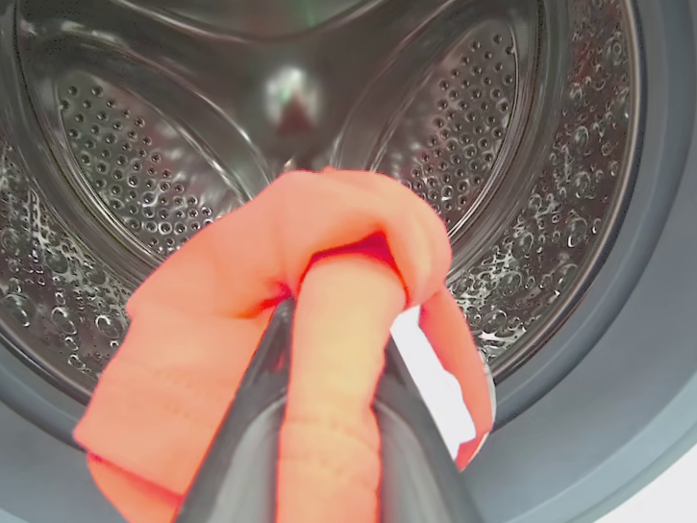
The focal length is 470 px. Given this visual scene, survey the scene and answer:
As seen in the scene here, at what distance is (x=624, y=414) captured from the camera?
0.518 ft

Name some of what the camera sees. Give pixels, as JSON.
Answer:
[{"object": "perforated steel drum", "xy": [154, 139]}]

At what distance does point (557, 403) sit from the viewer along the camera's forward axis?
177 millimetres

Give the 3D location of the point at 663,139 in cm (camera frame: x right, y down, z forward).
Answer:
(9.2, -3.6, 13.8)

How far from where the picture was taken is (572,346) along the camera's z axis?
0.581 ft

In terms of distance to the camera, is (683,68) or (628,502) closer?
(683,68)

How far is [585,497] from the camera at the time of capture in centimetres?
16.4

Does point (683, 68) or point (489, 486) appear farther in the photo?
point (489, 486)

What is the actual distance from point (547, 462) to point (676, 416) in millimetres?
45

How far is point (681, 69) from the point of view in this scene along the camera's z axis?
12.3 centimetres

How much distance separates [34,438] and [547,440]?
0.202 meters

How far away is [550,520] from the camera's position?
168 millimetres

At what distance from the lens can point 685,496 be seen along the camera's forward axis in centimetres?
17.6

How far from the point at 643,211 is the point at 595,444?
0.259ft

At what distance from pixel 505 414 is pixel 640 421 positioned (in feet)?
0.171

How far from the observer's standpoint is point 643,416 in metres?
0.153

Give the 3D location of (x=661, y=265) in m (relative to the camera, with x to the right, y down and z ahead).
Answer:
(0.095, 0.001, 0.145)
